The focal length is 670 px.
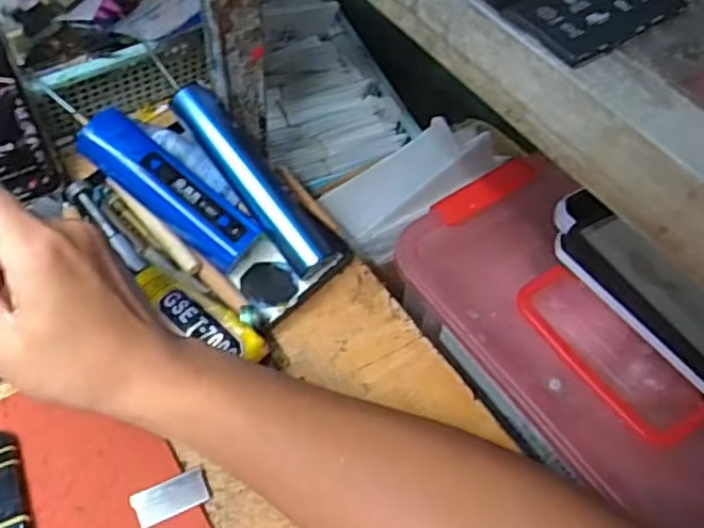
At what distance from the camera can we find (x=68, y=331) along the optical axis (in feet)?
1.00

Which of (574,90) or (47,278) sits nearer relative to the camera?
(574,90)

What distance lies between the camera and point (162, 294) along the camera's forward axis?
0.40 m

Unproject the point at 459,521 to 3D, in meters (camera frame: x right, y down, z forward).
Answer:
(0.048, 0.116, 0.315)

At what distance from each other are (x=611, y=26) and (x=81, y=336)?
25.6 centimetres

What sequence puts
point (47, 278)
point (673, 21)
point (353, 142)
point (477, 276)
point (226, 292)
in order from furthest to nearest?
point (353, 142) > point (477, 276) > point (226, 292) > point (47, 278) > point (673, 21)

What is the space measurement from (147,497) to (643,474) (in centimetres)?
29.7

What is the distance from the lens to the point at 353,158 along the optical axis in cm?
63.6

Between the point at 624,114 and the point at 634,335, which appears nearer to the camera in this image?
the point at 624,114

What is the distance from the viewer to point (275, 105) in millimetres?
664

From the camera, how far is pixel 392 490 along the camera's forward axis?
317mm

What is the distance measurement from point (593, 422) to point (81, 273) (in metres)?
0.33

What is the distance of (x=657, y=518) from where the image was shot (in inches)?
16.86

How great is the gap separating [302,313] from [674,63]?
26.6 centimetres

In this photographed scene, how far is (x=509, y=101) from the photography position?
27.3 centimetres

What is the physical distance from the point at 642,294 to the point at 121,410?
1.076ft

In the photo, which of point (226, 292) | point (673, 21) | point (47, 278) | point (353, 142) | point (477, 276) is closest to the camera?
point (673, 21)

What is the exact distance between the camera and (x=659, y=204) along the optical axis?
0.766 ft

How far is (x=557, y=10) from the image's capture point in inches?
9.79

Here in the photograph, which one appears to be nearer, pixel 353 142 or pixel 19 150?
pixel 19 150

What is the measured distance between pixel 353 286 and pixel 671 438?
216 mm

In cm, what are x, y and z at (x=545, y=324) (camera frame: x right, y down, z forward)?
(13.2, 4.1, 47.6)

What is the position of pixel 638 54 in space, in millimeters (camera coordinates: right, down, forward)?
(101, -74, 244)
